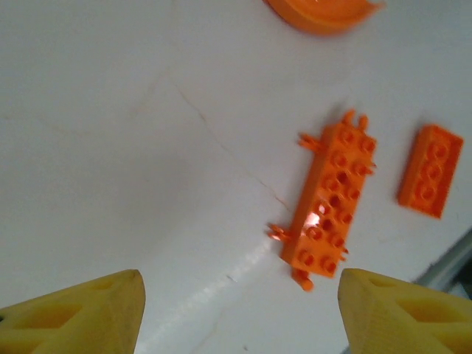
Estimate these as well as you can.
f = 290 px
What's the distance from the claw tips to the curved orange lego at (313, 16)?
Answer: 0.168 m
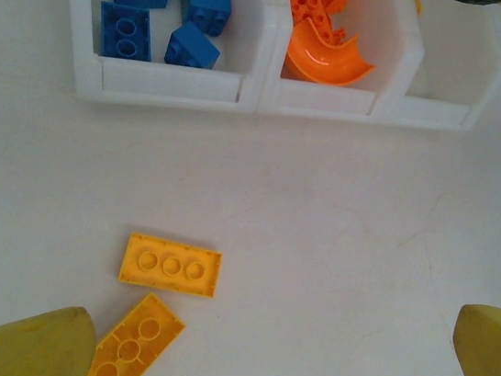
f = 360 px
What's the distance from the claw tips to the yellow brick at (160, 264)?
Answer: 0.164 m
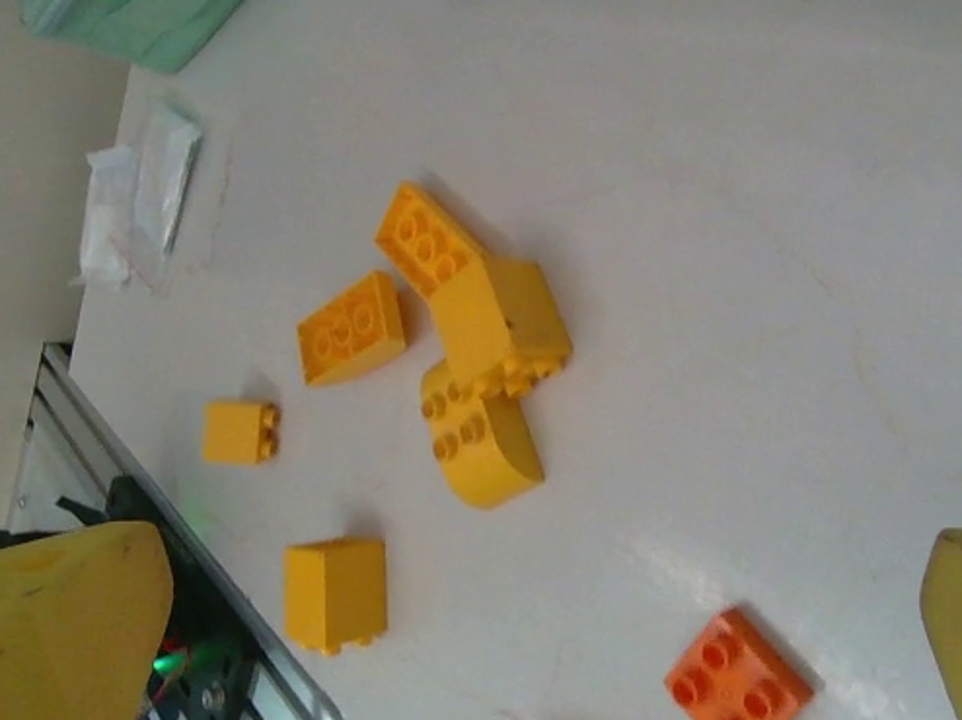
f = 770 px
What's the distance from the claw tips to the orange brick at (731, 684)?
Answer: 0.154 m
